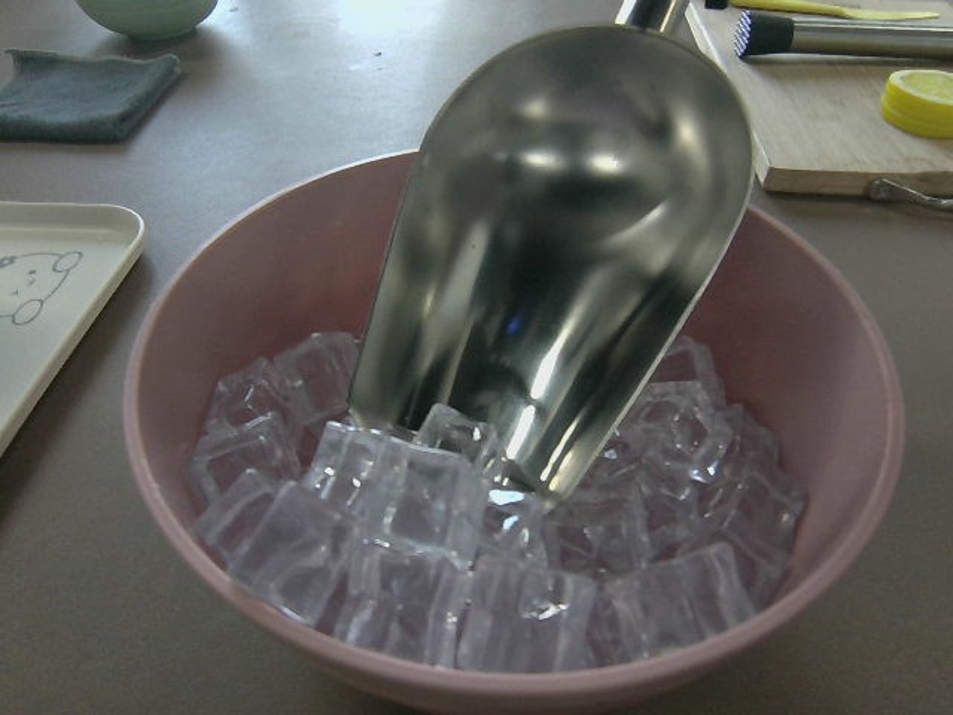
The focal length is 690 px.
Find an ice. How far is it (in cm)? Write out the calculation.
Position in the image: (508, 641)
Edges: (467, 611), (584, 630)
Apparent size = √((584 − 467)² + (630 − 611)²) = 119 px
Actual size ≈ 2.7 cm
Depth = focal length × actual size ÷ apparent size = 690 × 2.7 ÷ 119 = 15.7 cm
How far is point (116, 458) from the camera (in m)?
0.279
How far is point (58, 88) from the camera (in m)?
0.513
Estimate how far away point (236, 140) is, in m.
0.472
